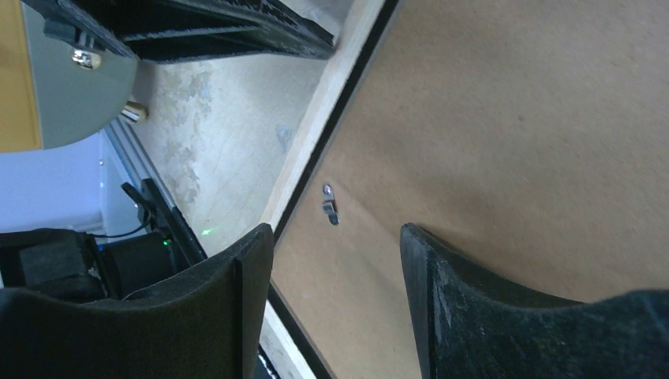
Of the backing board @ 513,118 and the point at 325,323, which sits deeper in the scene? The point at 325,323
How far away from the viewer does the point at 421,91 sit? 137 mm
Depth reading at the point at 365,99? 157 mm
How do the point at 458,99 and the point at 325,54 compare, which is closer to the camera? The point at 458,99
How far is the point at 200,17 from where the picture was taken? 124 mm
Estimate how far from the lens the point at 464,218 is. 135 mm
